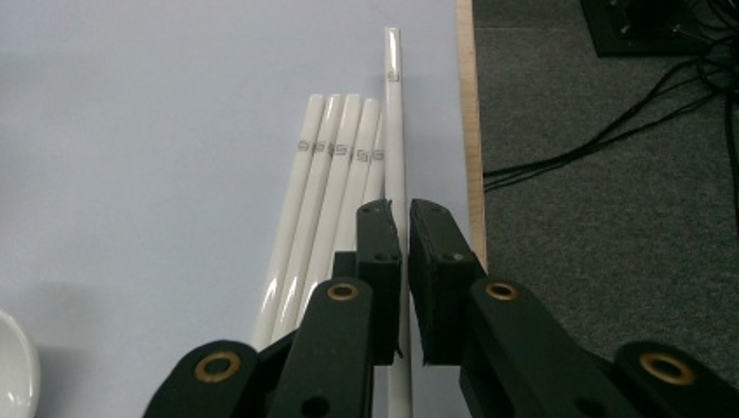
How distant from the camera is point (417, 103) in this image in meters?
0.172

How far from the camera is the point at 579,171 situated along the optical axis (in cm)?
95.0

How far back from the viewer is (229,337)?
0.416 ft

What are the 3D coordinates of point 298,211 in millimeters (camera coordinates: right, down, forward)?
(-26, 1, 143)

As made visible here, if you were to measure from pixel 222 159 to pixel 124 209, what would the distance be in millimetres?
44

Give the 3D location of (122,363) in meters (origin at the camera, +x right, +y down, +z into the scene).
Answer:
(-0.082, 0.052, 0.125)

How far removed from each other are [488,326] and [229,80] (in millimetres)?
177

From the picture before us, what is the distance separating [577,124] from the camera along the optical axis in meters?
1.023

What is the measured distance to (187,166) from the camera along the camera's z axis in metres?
0.165

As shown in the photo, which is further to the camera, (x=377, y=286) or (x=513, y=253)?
(x=513, y=253)

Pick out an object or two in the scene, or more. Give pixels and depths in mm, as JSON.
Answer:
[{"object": "floor", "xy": [609, 157], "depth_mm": 963}]

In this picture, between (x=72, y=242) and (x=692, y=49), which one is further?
(x=692, y=49)

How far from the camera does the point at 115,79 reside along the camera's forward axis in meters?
0.198

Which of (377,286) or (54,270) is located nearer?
(377,286)

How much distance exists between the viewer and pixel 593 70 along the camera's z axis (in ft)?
3.672

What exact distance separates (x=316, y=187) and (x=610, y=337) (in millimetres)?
836

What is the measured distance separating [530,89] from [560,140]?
197 millimetres

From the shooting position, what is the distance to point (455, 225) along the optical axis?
8.7 cm
